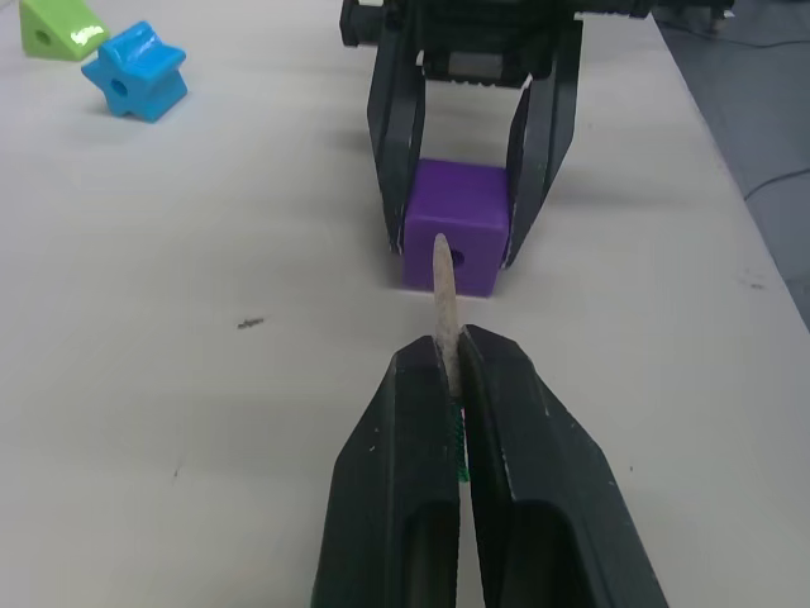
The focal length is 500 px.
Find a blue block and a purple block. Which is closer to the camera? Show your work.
Blue block: pixel (136, 72), depth ≈ 19.8 cm
Purple block: pixel (460, 202), depth ≈ 14.2 cm
Depths: 14.2 < 19.8
Closer to the camera: purple block
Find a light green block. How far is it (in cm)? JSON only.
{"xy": [57, 28], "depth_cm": 24.0}
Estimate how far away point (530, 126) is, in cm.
14.1
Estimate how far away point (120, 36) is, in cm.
19.8
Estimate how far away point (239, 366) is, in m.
0.136
